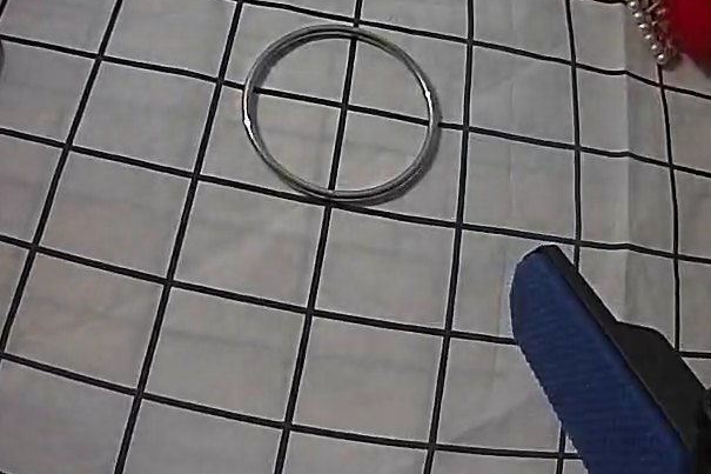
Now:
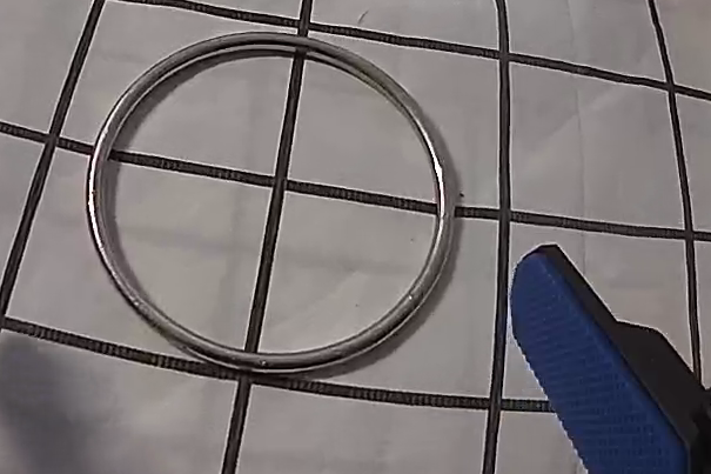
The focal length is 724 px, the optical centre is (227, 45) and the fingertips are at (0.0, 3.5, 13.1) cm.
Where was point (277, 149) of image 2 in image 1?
[342, 88]
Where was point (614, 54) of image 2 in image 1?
[539, 43]
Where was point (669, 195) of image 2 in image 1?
[566, 126]
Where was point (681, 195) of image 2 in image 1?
[573, 126]
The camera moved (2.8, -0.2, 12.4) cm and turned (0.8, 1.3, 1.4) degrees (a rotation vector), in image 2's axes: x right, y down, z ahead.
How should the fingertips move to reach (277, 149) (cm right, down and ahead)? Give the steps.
Same point in image 1: (342, 88)
Lens distortion: small
Corrected for the turn = (342, 88) rotated by (-0.8, -1.3, -1.4) degrees = (326, 95)
Shift in y = 95 - 149 = -54 px
Pixels from centre = 95 - 45 = 50 px
Depth = (focal length * move down - pixels from centre * move ahead) / shift = (724 * (-0.2) - 50 * 12.4) / (-54) = (-144.8 - 620) / (-54) = -764.8 / (-54) = 14.2 cm
Right of the camera = (x - centre x) * depth / focal length = (277 - 227) * 14.2 / 724 = 1.0 cm
Down from the camera = (y - centre y) * depth / focal length = (149 - 45) * 14.2 / 724 = 2.0 cm
Offset = (right, down, depth) - fingertips = (1.0, 2.0, 14.2) - (0.0, 3.5, 13.1) = (1.0, -1.5, 1.1) cm
If I closed now, would that point be between the fingertips? maybe
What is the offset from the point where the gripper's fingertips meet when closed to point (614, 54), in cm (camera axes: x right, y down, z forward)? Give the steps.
Same point in image 1: (539, 43)
Lens distortion: noticeable, but triangulation still works here
Corrected for the turn = (539, 43) rotated by (-0.8, -1.3, -1.4) degrees = (520, 46)
Shift in x = 520 - 614 = -94 px
Pixels from centre = 520 - 227 = 293 px
Depth = (focal length * move right - pixels from centre * move ahead) / shift = (724 * 2.8 - 293 * 12.4) / (-94) = (2027.2 - 3633.2) / (-94) = -1606 / (-94) = 17.1 cm
Right of the camera ≈ 10.2 cm
Down from the camera ≈ 0.2 cm
Offset = (right, down, depth) - fingertips = (10.2, 0.2, 17.1) - (0.0, 3.5, 13.1) = (10.2, -3.3, 4.0) cm
If I closed now, would that point be between the fingertips? no
